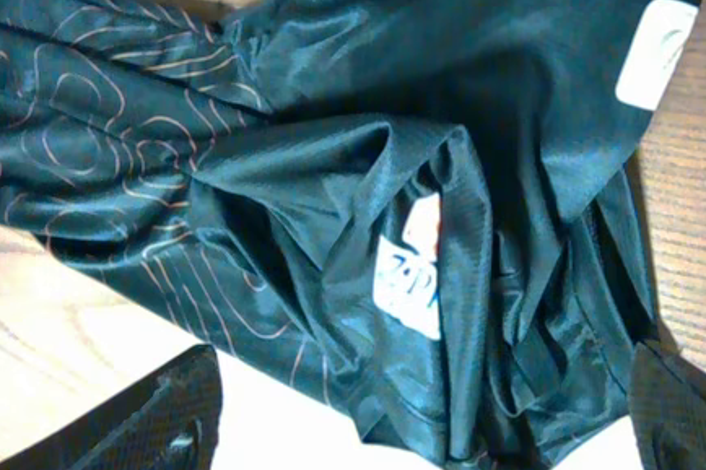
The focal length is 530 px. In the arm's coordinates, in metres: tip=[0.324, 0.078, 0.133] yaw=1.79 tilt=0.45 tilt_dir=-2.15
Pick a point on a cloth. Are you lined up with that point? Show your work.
Cloth: at (322, 168)
Spot straight below the gripper: (514, 257)
Error right in the picture ≈ -0.079 m
Error up in the picture ≈ 0.031 m
Picture right, in the arm's axes = (cos(yaw), sin(yaw)) = (cos(1.79), sin(1.79)) = (-0.217, 0.976)
Picture up, in the arm's axes = (-sin(yaw), cos(yaw)) = (-0.976, -0.217)
Move = error right × picture right + error up × picture up = -0.079 × (-0.217, 0.976) + 0.031 × (-0.976, -0.217) = (-0.013, -0.084) m
Goal = tip + move = (0.324, 0.078) + (-0.013, -0.084) = (0.311, -0.006) m
Distance to move = √((-0.013)² + (-0.084)²) = 0.085 m
Lined up (within 0.02 m)? 0.085 ≥ 0.02, so no
